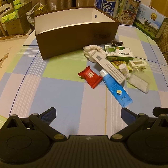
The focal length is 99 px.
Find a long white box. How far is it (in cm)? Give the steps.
Location: (109, 66)
Edges: (94, 53), (123, 81)
Size in the image = √((123 - 94)² + (81 - 53)²) = 40 px
Real size ≈ 12.7 cm
Distance from the camera = focal length · real size / size in the image = 99 · 12.7 / 40 = 31.4 cm
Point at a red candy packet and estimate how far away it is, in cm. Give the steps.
Location: (90, 77)
Edges: (83, 70), (98, 84)
Size in the image = √((98 - 83)² + (84 - 70)²) = 21 px
Real size ≈ 6.6 cm
Distance from the camera = focal length · real size / size in the image = 99 · 6.6 / 21 = 31.1 cm
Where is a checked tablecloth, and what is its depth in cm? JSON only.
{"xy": [64, 93], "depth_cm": 29.2}
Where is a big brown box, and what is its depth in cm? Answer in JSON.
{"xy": [76, 33], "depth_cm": 32.4}
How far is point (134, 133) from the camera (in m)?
0.059
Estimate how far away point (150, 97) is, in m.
0.310
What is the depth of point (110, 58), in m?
0.361
